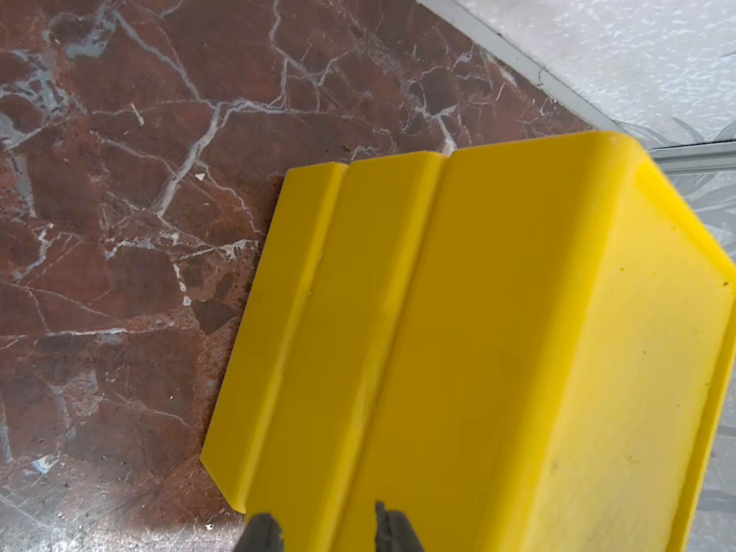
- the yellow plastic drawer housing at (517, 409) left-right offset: right by 6 cm
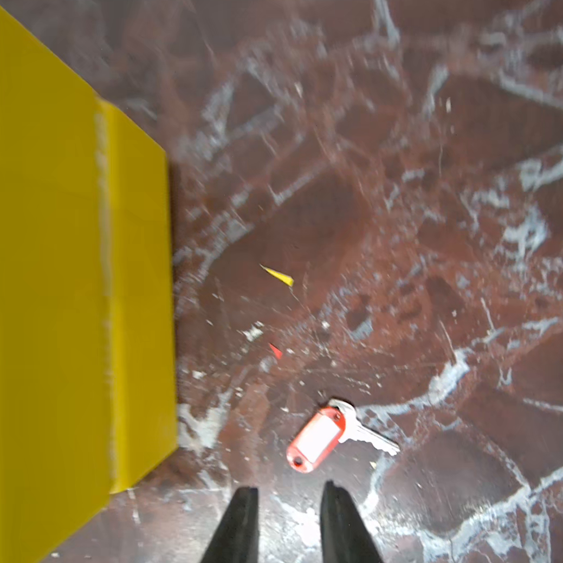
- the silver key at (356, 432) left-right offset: right by 4 cm
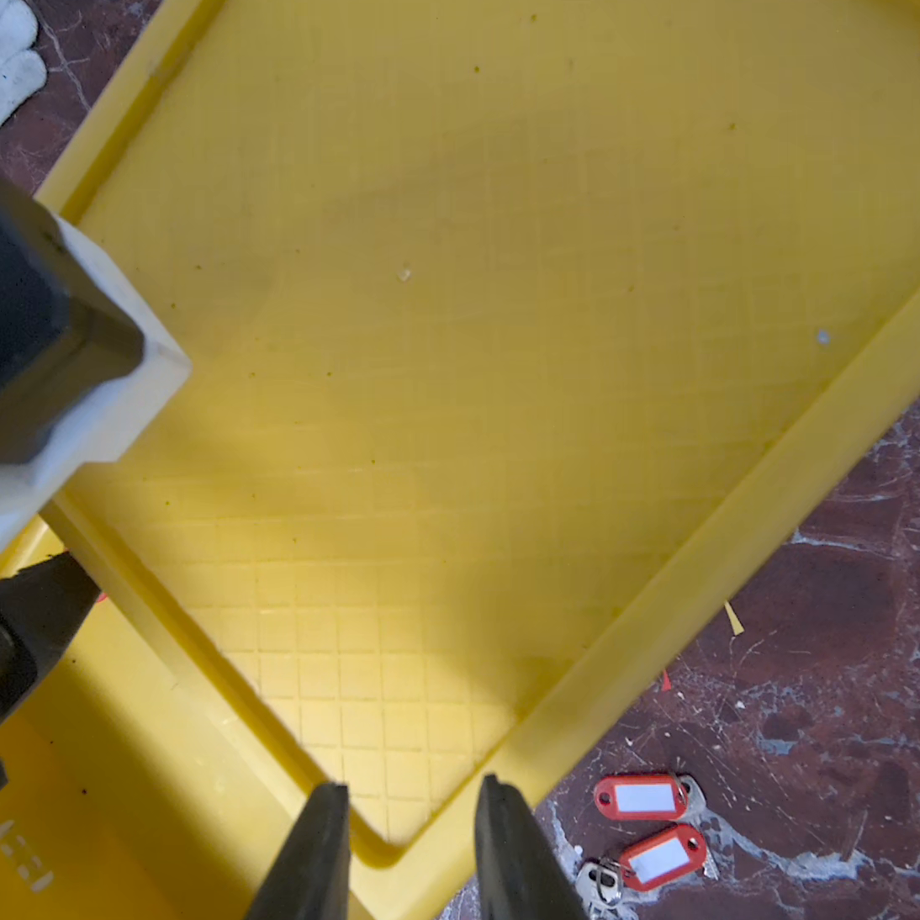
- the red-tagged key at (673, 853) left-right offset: right by 14 cm
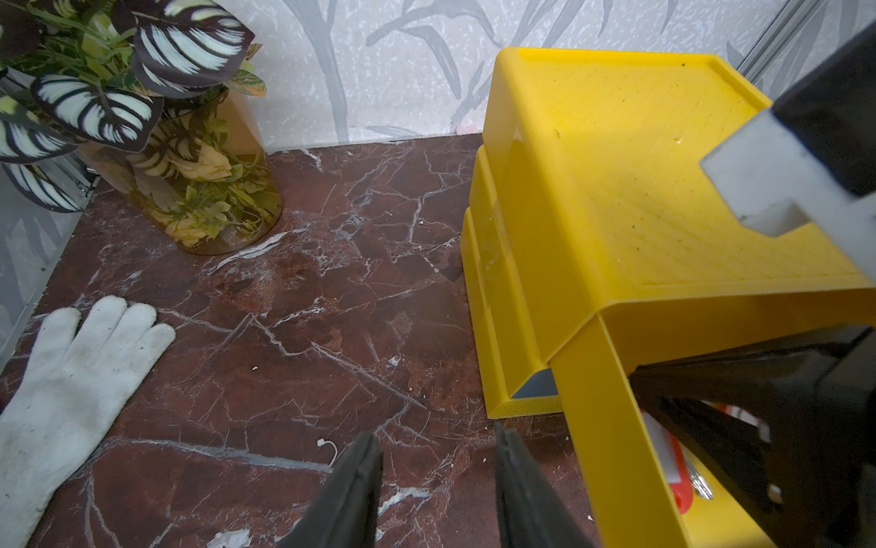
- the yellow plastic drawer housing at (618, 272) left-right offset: right by 8 cm
